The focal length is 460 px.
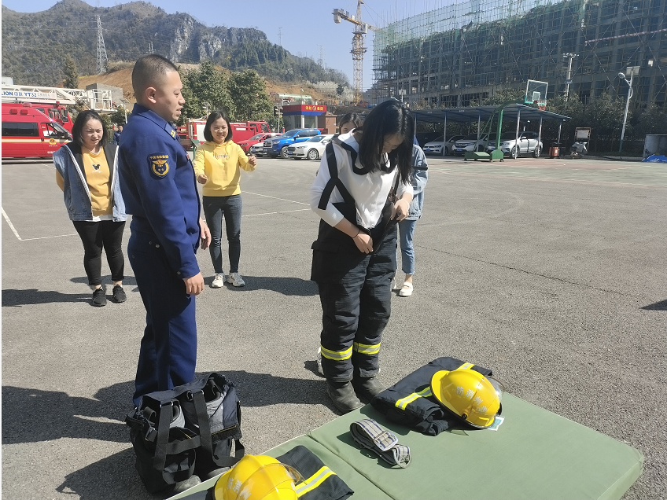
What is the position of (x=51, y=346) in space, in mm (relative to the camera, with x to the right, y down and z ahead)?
(-2407, 823, 3926)

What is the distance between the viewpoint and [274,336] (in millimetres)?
4192

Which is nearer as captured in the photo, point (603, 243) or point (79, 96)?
point (603, 243)

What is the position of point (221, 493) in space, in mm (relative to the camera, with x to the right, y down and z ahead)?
(-484, 1052, 1987)

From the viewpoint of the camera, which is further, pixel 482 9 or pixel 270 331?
pixel 482 9

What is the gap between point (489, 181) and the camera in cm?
1648

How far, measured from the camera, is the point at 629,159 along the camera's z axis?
103 ft

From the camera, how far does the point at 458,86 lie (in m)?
69.2

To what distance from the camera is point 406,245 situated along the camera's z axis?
17.1 feet

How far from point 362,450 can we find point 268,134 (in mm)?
35127

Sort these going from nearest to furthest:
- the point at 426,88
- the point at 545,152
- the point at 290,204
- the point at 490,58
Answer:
the point at 290,204 → the point at 545,152 → the point at 490,58 → the point at 426,88

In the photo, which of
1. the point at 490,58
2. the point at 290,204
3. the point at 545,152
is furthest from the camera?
the point at 490,58

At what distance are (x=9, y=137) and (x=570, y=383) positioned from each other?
94.6ft

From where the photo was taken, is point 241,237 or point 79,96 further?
point 79,96

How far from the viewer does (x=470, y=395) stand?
104 inches

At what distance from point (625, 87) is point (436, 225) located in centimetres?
4845

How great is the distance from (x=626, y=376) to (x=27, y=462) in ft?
13.1

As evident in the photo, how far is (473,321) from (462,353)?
2.38 feet

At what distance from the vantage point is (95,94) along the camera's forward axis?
1982 inches

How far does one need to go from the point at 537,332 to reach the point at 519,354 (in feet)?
1.76

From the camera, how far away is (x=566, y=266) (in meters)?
6.18

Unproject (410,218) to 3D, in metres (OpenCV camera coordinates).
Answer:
(0.83, -0.35, 5.00)

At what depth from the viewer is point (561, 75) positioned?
5348cm
